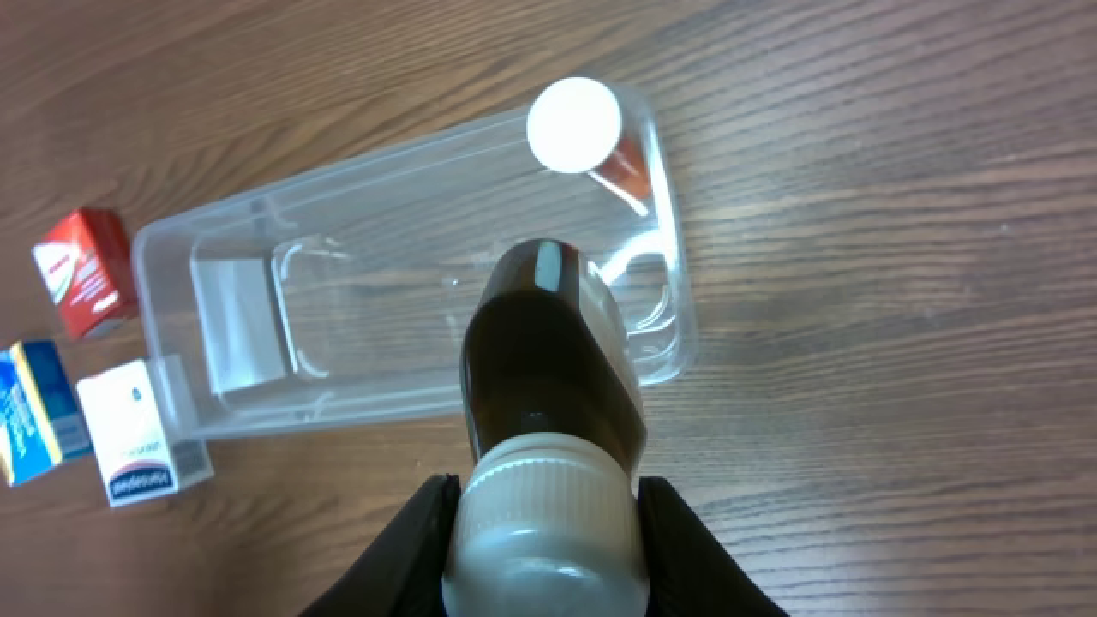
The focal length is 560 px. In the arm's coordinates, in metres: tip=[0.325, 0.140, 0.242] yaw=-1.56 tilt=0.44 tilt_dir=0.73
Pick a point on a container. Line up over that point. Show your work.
Container: pixel (314, 280)
Where the gripper would land: (542, 510)
Offset right in the picture ≈ -0.261 m
Offset up in the picture ≈ 0.022 m
Picture right, in the arm's axes = (cos(yaw), sin(yaw)) = (cos(-1.56), sin(-1.56)) = (0.011, -1.000)
Picture up, in the arm's axes = (-sin(yaw), cos(yaw)) = (1.000, 0.011)
Move = offset right × picture right + offset up × picture up = -0.261 × (0.011, -1.000) + 0.022 × (1.000, 0.011) = (0.019, 0.261) m
Goal = tip + move = (0.325, 0.140) + (0.019, 0.261) = (0.344, 0.401) m
Length of the move = √(0.019² + 0.261²) = 0.262 m
Lined up before moving (within 0.02 m)? 0.262 ≥ 0.02, so no
